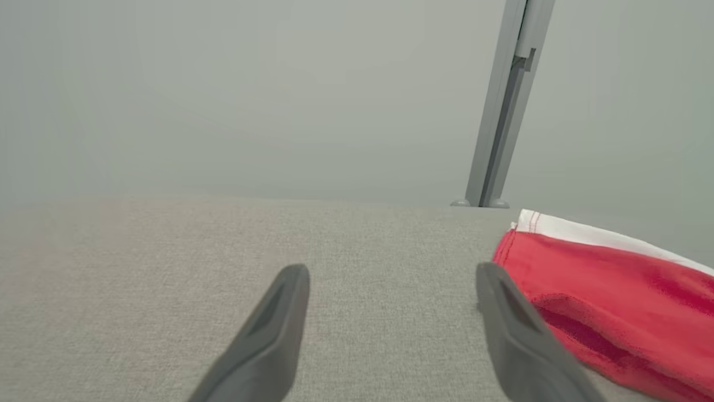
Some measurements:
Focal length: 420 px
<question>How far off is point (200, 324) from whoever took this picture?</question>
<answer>Roughly 25 cm</answer>
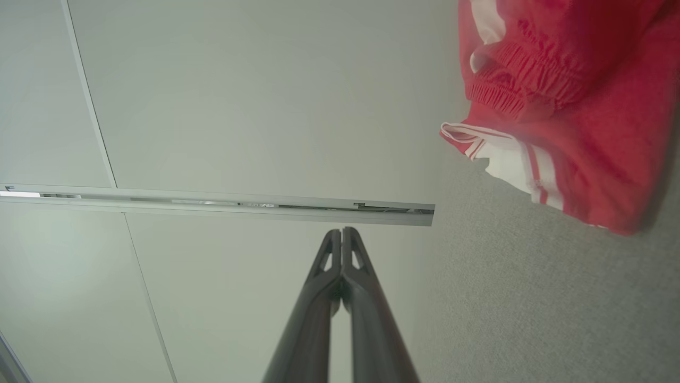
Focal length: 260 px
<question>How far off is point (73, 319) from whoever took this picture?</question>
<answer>Roughly 93 cm</answer>
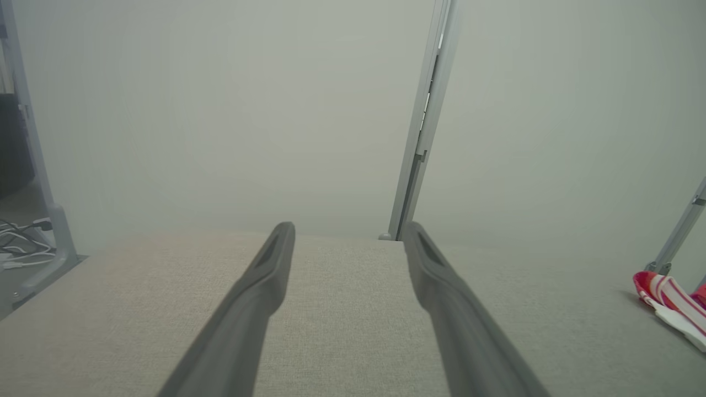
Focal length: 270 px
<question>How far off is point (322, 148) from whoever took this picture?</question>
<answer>Roughly 74 cm</answer>
